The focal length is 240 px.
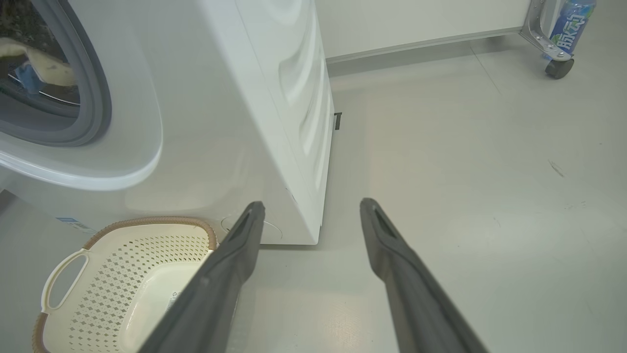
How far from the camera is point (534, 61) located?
2.140 feet

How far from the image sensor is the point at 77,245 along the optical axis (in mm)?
611

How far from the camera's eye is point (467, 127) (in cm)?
56.2

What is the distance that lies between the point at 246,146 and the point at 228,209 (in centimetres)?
15.3

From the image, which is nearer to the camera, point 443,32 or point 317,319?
point 317,319

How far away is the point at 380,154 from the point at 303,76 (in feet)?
0.904

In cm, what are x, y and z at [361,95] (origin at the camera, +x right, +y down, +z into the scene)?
(14.6, -24.3, 73.8)

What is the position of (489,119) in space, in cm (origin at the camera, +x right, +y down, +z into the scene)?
(41.7, -13.0, 56.1)

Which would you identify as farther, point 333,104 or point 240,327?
point 333,104

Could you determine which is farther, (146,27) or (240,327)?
(240,327)

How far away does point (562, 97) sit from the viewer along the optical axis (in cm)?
54.7

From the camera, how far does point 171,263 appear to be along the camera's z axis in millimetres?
515

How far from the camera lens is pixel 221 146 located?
0.262m

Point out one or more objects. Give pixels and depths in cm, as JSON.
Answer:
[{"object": "castor", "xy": [559, 69], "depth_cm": 56.7}, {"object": "blue bottle", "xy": [570, 24], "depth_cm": 56.5}, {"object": "washing machine", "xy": [220, 122], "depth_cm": 23.5}, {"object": "basket", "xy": [147, 226], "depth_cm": 43.4}]

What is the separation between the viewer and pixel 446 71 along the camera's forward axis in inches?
28.10

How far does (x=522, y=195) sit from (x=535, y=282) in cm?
15.8

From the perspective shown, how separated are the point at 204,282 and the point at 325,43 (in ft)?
2.493

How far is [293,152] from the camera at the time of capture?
1.089 ft
